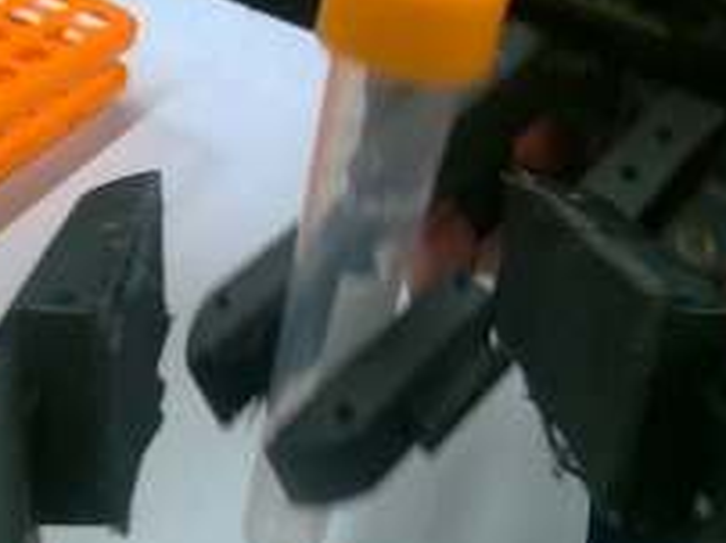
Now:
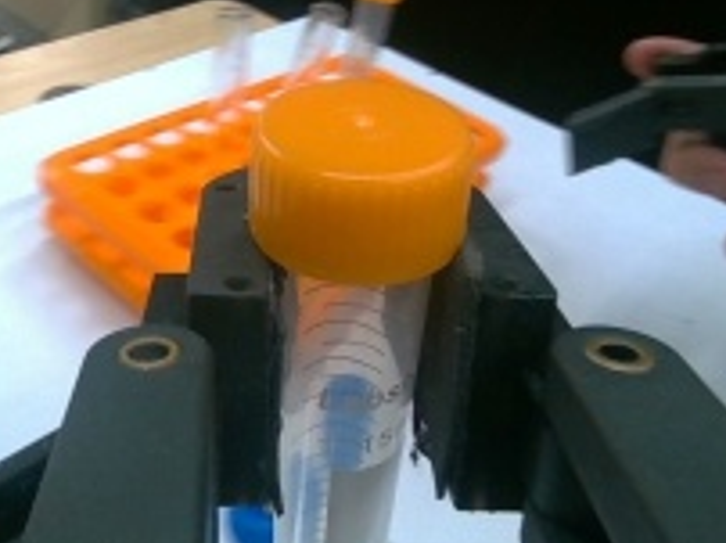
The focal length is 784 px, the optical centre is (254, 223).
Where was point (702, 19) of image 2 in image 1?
out of view
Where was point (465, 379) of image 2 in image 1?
on the gripper
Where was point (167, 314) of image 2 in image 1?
on the gripper
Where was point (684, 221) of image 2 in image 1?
hidden
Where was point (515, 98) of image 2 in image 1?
out of view
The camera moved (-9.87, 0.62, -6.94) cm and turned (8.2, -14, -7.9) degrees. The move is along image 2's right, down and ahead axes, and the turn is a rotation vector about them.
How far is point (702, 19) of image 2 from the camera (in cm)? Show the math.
In image 1: out of view, so can't triangulate
Depth by eye ≈ 99.4 cm
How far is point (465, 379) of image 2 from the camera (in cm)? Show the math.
In image 1: it moves with the camera, so can't triangulate
Depth by eye ≈ 8.1 cm
